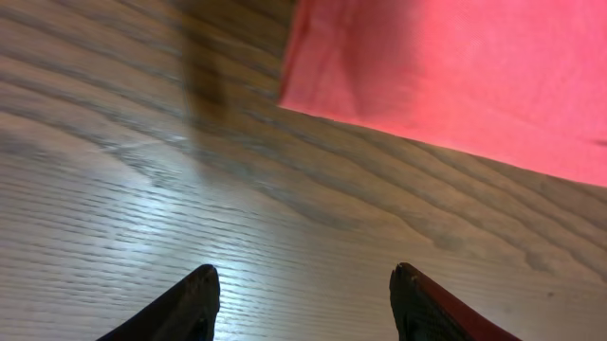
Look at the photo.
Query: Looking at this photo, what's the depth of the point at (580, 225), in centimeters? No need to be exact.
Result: It's about 22 centimeters away.
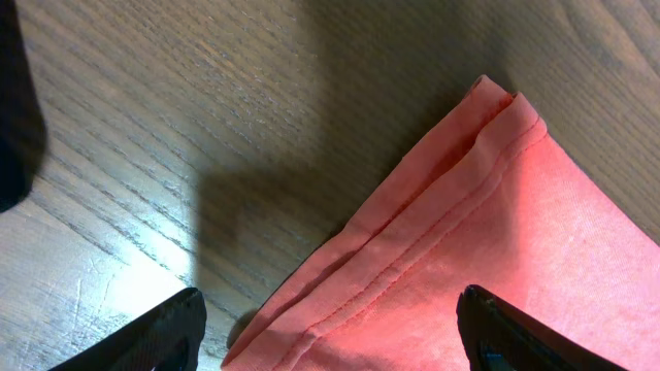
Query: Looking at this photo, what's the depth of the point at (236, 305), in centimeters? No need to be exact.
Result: It's about 13 centimeters away.
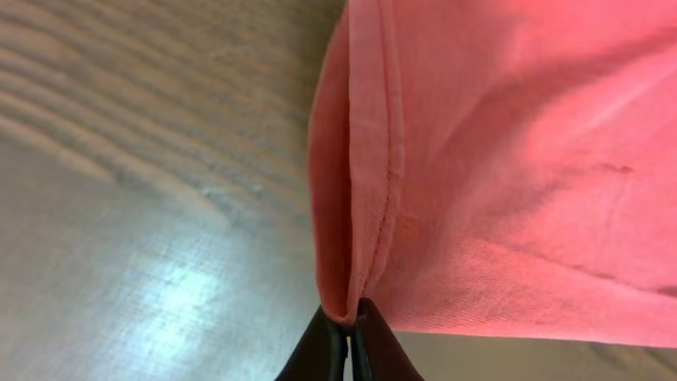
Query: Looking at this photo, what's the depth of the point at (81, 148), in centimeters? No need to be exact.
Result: It's about 19 centimeters away.
